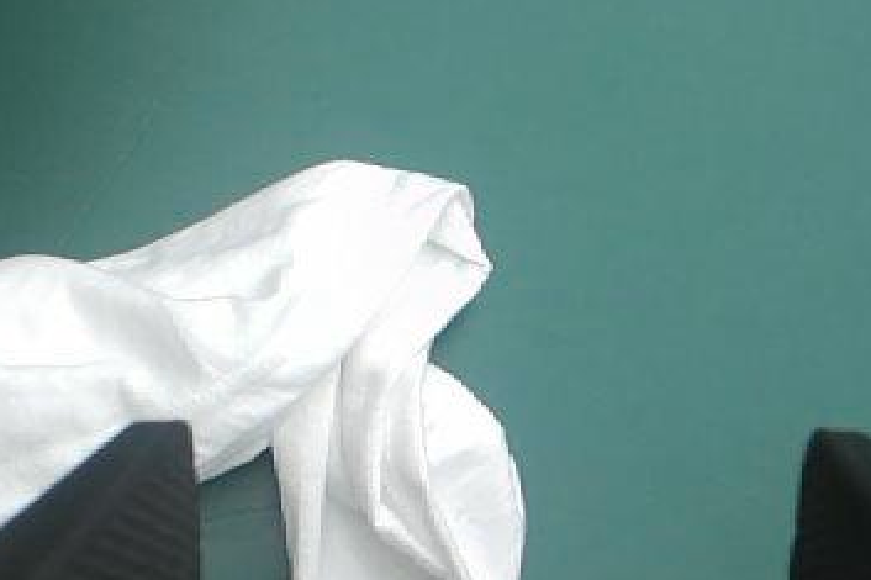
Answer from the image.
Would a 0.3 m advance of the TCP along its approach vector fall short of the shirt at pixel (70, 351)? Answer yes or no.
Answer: no
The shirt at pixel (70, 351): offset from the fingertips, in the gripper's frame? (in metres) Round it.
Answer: The gripper should go 0.12 m to the left, 0.09 m down and 0.20 m forward.
